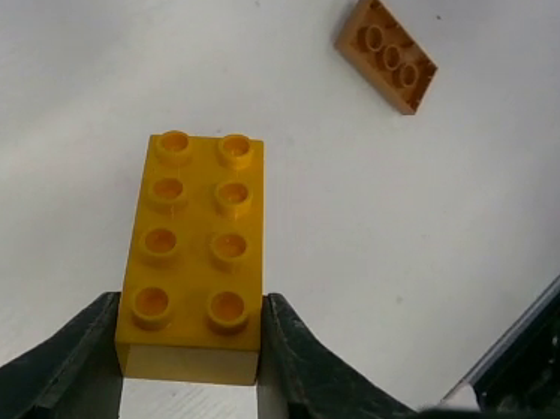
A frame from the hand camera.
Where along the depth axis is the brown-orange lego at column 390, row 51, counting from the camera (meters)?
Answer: 0.313 meters.
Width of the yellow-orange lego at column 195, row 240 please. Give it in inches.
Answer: 1.2 inches.
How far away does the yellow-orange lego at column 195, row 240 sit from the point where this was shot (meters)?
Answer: 0.141 meters.
